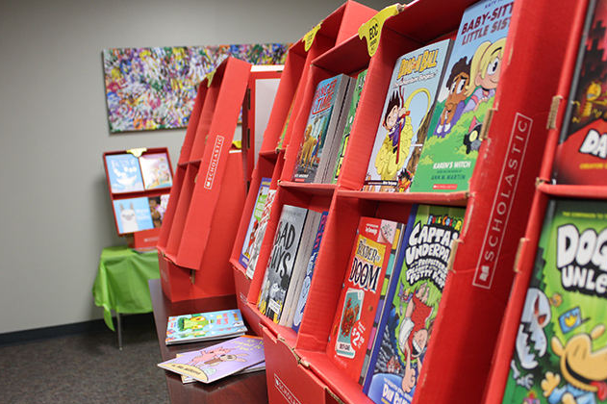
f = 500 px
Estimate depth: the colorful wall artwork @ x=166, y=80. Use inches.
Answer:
~93.2 inches
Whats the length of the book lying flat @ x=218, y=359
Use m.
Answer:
~0.197 metres
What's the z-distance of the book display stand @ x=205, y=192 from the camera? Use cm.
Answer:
~132.3 centimetres
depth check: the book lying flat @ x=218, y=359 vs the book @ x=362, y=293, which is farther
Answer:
the book lying flat
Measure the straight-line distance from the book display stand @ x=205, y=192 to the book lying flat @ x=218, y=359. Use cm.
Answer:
~51.6 centimetres
